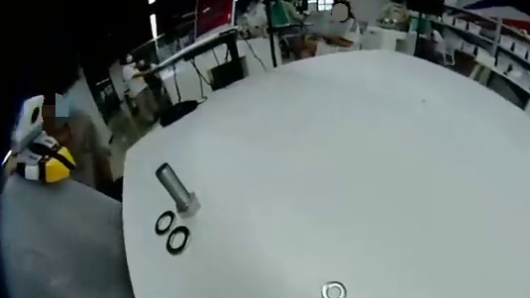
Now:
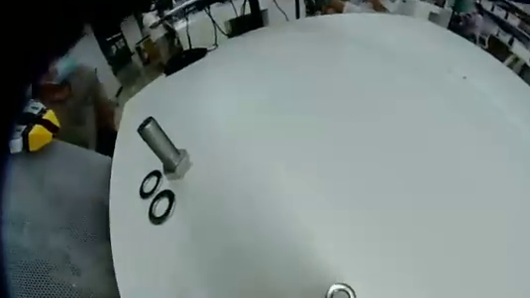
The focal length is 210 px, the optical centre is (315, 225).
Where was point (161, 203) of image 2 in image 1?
[178, 237]
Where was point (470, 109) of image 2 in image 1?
[434, 129]
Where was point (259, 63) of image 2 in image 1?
[248, 115]
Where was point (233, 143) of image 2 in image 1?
[234, 186]
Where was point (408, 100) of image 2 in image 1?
[377, 133]
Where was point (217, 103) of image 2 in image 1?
[216, 152]
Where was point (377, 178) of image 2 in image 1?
[354, 202]
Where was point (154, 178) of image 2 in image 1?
[167, 218]
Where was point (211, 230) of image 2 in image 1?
[223, 255]
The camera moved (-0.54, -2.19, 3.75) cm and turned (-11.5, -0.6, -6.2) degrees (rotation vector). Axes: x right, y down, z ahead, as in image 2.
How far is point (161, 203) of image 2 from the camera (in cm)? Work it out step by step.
In image 1: (178, 237)
Lens distortion: too large to triangulate
Depth by eye ≈ 16.3 cm
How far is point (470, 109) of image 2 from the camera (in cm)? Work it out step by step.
In image 1: (434, 129)
Lens distortion: too large to triangulate
Depth by eye ≈ 21.1 cm
